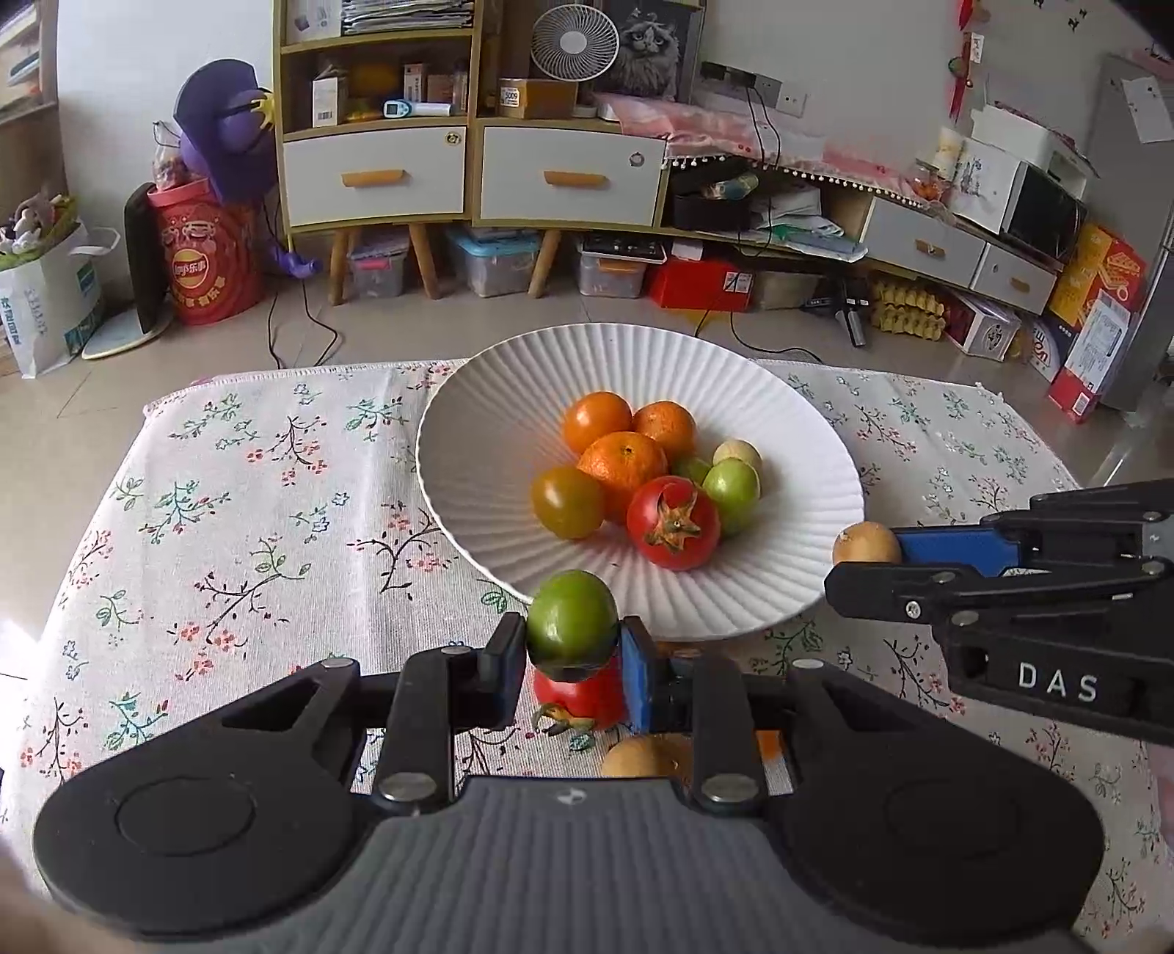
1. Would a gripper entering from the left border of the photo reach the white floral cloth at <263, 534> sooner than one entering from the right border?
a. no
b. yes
b. yes
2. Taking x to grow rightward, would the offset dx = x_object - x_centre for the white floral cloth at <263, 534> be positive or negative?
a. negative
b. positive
a. negative
